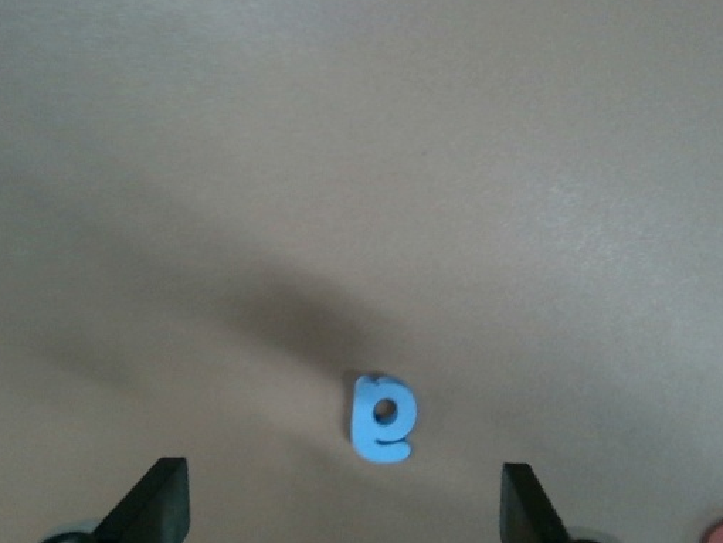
### Camera-to-blue rounded letter at (384,417) range?
about 8.4 in

### does the camera sit more than 6 in from pixel (197,481)
yes

### Camera distance of pixel (220,31)?
about 7.2 in

### How far is the blue rounded letter at (384,417) away from pixel (197,481)?
about 3.1 in

### I need the actual distance from pixel (336,29) to pixel (577,532), not the on-screen one.
about 8.7 in

### Determine whether pixel (291,265) is positioned at a distance of less than 3.5 in from the camera.
no

### distance camera pixel (632,295)
about 8.2 in

